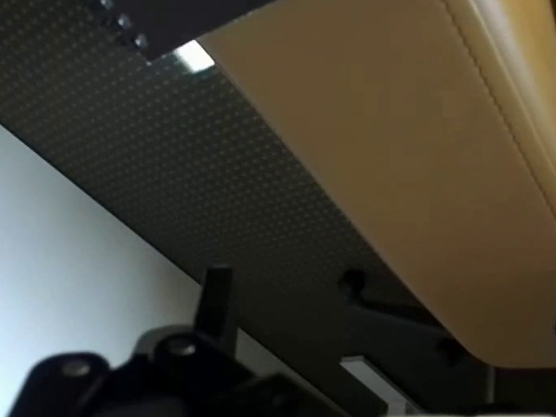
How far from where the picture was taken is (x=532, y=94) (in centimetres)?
21.1

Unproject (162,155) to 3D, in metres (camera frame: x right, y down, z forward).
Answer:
(-0.265, -0.120, 1.387)

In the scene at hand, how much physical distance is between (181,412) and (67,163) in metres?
1.482

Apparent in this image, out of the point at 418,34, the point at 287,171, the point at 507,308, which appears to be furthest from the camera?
the point at 287,171

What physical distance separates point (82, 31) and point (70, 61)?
0.302ft

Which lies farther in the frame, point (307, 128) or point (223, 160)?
point (223, 160)

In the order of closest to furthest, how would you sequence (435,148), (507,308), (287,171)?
(435,148) < (507,308) < (287,171)

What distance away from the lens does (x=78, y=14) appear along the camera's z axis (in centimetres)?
112.6

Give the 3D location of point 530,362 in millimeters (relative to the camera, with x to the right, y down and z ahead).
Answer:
(141, 86, 330)

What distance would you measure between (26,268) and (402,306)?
2.920 feet

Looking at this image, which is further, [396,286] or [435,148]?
[396,286]

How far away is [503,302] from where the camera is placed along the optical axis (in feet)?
0.960

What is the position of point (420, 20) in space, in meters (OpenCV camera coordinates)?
(0.045, -0.060, 0.192)

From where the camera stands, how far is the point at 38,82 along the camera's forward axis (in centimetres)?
129.5

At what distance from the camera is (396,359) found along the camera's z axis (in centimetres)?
164.3

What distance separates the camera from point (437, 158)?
232mm

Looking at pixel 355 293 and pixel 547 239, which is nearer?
pixel 547 239

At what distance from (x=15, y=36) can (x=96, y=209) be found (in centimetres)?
53.0

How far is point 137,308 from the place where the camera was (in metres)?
1.628

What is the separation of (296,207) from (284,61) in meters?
1.186

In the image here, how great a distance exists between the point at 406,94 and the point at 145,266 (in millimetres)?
1543

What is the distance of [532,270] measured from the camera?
0.268m

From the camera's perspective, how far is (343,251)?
4.796 ft
